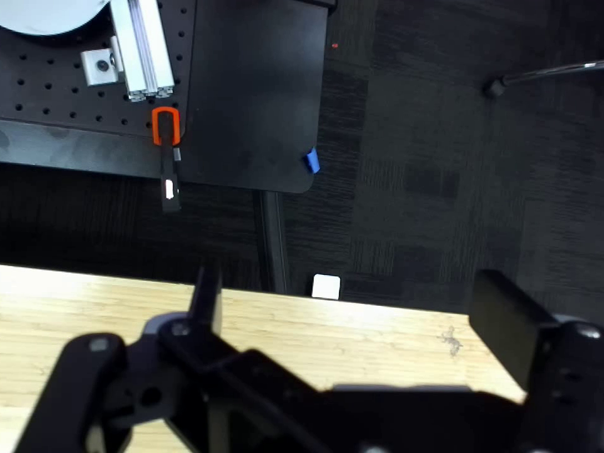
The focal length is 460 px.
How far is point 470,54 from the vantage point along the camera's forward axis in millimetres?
1451

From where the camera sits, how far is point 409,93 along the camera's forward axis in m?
1.39

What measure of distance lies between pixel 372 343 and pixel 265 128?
291mm

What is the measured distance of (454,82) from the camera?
4.715 feet

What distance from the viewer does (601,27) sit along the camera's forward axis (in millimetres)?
1604

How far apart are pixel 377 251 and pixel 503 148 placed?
1.738ft

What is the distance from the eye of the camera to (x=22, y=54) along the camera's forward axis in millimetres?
448

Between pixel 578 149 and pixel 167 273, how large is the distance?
1369mm

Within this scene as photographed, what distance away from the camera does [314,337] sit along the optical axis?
55.5cm

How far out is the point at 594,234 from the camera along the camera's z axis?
1622 millimetres

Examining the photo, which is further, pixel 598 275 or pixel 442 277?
pixel 598 275

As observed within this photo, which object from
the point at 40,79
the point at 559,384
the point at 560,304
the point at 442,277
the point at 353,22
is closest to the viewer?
the point at 559,384

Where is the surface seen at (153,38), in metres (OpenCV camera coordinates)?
(-0.154, -0.197, 0.471)

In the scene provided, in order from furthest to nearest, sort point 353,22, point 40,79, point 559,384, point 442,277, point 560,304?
point 560,304 > point 442,277 > point 353,22 > point 40,79 > point 559,384

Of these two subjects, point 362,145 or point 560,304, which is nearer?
point 362,145

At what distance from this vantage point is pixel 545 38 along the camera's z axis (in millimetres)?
1535

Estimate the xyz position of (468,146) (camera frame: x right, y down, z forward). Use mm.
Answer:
(505, -243, 1460)

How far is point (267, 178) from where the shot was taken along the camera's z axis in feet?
1.75

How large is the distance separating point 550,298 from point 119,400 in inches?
67.05

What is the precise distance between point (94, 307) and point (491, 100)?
4.496 ft

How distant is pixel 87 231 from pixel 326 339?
0.81 metres

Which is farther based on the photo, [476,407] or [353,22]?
[353,22]

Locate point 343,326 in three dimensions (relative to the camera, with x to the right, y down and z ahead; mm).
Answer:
(50, 122, 566)
